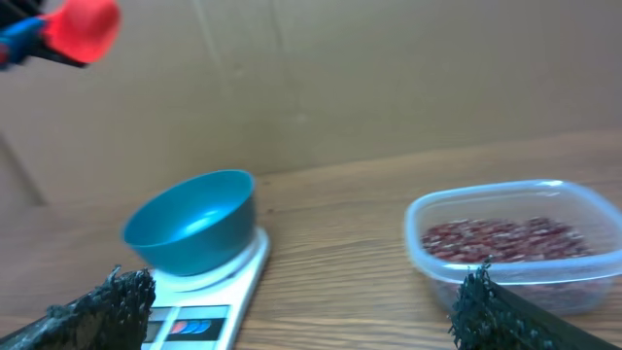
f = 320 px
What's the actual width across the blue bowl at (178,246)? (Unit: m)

0.132

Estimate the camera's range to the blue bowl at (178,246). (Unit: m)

0.320

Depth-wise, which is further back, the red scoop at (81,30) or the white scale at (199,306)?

white scale

